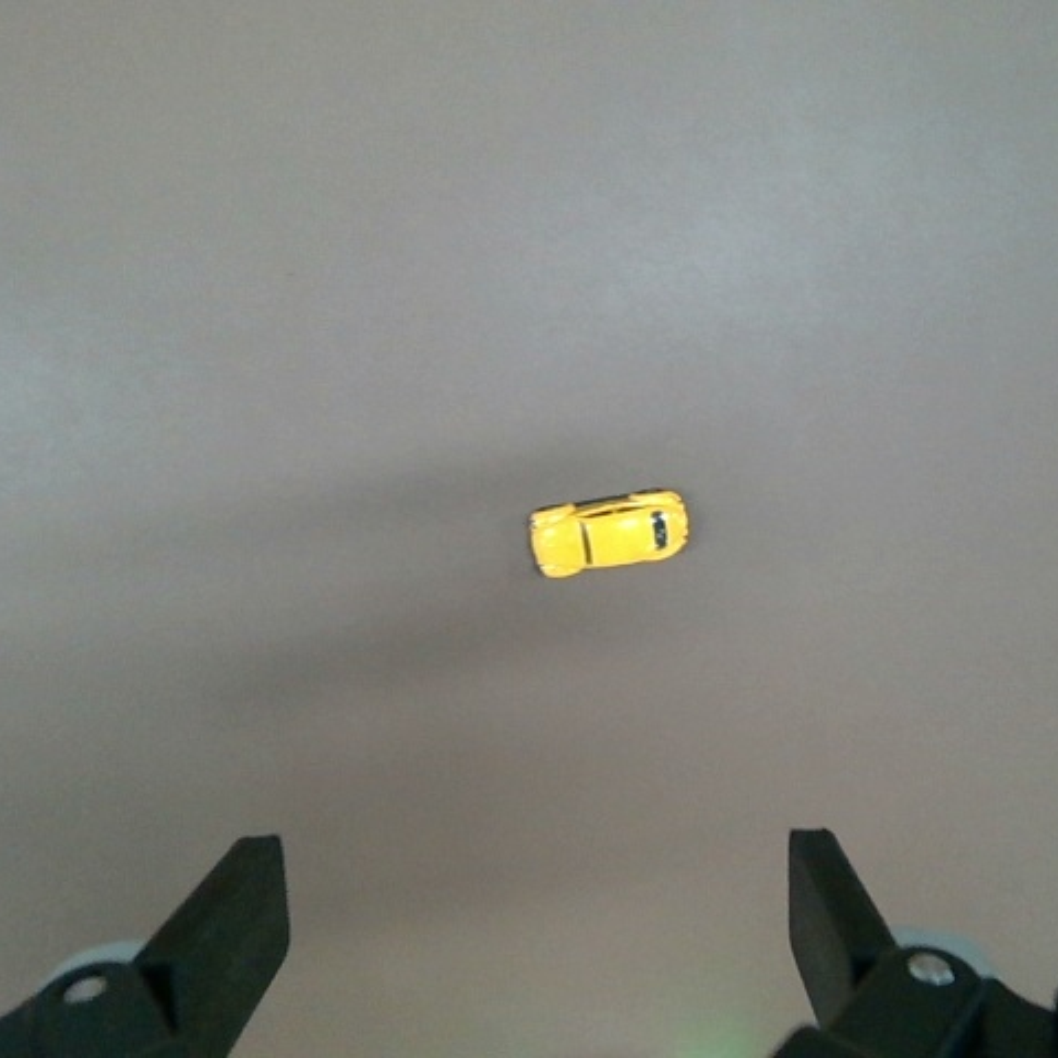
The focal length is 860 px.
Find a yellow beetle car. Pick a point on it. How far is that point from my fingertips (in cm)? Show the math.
Where the fingertips would meet: pixel (542, 843), depth ~ 16.4 cm
Yellow beetle car: pixel (640, 527), depth ~ 57.2 cm
Forward = object depth - fingertip depth = 57.2 - 16.4 = 40.8 cm
Right of the fingertips ~ 3.9 cm
Down from the fingertips ~ -6.3 cm
Straight-line distance = sqrt(forward**2 + right**2 + down**2) = sqrt(40.8**2 + 3.9**2 + (-6.3)**2) = 41.5 cm
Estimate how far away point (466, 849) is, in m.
0.66
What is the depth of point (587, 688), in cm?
62.9
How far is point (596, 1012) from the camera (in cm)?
68.6
